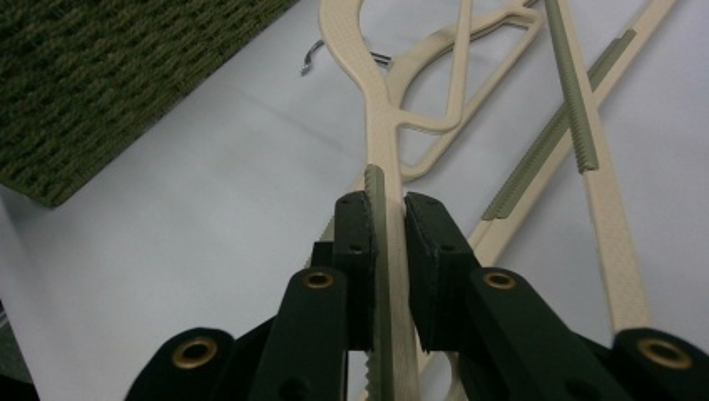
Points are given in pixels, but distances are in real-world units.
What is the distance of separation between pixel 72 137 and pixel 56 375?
0.163 metres

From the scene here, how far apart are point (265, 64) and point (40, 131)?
0.552 feet

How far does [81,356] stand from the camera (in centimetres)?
21.0

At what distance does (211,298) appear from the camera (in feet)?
0.681

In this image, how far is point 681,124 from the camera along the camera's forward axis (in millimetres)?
187

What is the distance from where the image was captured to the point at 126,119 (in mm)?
287

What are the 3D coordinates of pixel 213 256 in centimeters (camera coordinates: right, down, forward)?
(-8.6, 3.5, 22.2)

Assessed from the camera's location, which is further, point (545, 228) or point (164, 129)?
point (164, 129)

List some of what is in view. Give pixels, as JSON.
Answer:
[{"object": "clothes hanger", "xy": [382, 132]}]

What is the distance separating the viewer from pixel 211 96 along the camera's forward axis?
307 mm

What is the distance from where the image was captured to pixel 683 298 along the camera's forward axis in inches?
5.88

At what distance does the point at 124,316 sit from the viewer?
0.711 ft

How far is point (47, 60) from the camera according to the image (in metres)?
0.236

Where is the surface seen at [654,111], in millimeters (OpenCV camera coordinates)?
(162, -48, 195)

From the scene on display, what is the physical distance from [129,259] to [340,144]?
0.520 ft

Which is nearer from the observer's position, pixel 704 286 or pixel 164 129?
pixel 704 286

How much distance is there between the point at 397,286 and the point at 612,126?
0.181 metres

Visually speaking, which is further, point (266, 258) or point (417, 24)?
point (417, 24)
